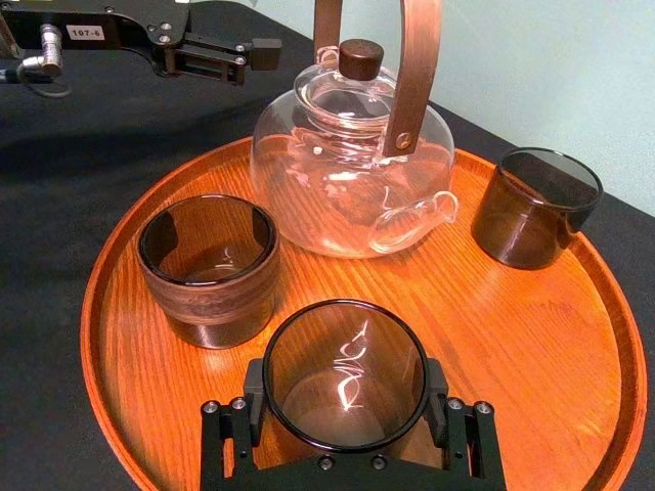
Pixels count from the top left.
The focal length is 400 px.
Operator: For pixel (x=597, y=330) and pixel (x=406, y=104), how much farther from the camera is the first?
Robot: 4.7 cm.
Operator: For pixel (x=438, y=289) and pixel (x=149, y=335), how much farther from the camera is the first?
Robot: 3.8 cm.
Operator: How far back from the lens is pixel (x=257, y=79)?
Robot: 49.2 cm.
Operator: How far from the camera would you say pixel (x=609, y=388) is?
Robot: 22.4 cm.
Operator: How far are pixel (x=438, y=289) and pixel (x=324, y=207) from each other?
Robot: 9.5 cm.
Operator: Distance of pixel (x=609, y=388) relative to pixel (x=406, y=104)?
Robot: 19.3 cm.
